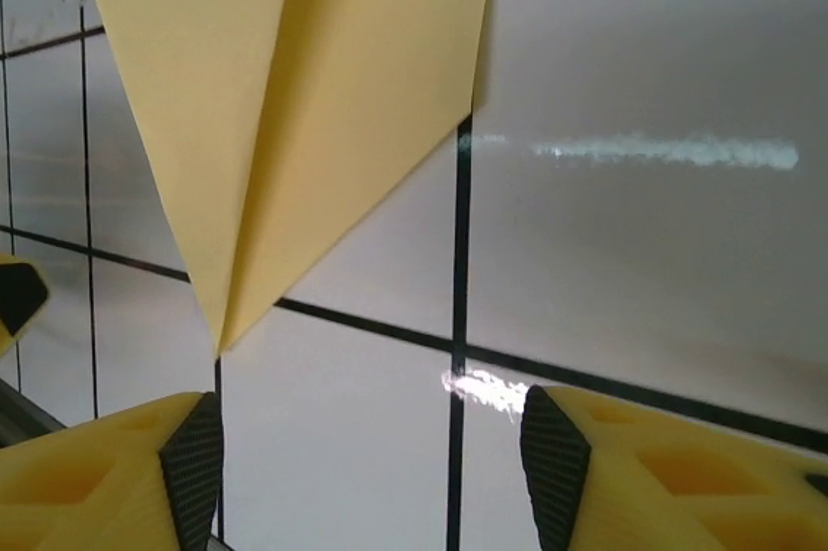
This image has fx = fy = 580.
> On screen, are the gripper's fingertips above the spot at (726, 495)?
yes
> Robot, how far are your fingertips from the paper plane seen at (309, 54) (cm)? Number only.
11.2
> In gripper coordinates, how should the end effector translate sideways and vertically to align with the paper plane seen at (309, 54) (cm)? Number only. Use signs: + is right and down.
[-1.7, -3.6]
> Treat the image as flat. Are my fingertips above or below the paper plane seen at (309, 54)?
below
